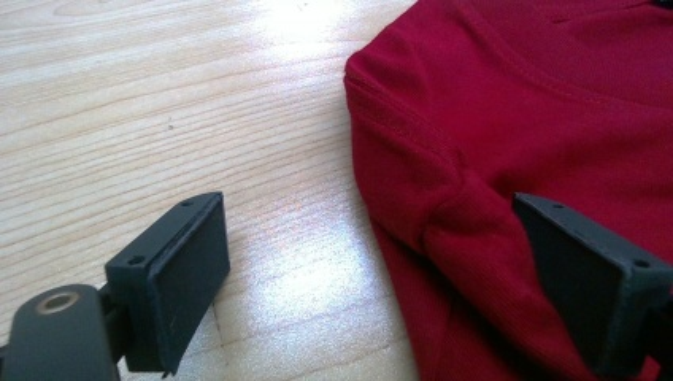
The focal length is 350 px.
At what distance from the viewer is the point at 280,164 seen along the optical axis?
119mm

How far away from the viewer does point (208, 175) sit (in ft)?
0.383

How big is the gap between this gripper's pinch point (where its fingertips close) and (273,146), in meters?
0.041

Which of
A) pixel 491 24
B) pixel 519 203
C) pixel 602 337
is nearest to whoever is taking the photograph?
pixel 602 337

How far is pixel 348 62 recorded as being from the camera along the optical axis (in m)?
0.119

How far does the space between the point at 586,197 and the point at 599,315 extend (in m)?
0.048

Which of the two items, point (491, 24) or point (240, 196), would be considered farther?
point (491, 24)

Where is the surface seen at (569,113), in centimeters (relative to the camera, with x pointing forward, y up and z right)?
(11.5, 2.6, 7.8)

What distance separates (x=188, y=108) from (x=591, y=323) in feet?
0.447

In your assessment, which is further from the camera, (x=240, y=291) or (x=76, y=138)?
(x=76, y=138)

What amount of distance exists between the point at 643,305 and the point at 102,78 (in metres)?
0.181

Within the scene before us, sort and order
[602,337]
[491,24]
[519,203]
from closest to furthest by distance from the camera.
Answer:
[602,337]
[519,203]
[491,24]

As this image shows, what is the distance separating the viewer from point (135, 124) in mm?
128

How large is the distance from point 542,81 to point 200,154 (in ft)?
0.417

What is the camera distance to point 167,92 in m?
0.135

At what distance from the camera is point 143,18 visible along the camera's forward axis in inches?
6.29

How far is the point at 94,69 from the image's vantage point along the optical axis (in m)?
0.142

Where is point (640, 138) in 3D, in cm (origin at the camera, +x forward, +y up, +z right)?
(10.5, 1.6, 9.3)

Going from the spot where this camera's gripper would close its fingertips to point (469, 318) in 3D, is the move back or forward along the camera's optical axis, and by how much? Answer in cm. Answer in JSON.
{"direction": "back", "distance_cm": 3.1}

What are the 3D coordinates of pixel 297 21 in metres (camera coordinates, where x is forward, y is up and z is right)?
(0.157, 0.077, -0.018)

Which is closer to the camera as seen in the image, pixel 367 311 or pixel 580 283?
pixel 580 283

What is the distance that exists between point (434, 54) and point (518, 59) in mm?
33

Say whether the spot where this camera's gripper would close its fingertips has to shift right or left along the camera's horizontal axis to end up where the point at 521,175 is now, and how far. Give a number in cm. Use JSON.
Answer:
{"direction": "right", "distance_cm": 4.5}

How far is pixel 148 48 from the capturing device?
149mm

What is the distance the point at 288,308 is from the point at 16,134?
0.395 ft

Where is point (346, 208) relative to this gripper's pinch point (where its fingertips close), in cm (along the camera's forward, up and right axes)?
(-0.2, 0.2, -0.6)

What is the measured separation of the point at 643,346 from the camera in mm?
58
